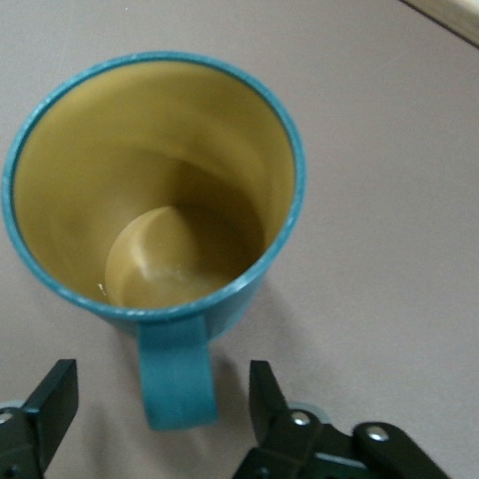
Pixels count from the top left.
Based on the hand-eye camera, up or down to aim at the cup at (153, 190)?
up
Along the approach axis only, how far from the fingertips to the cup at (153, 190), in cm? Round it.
3
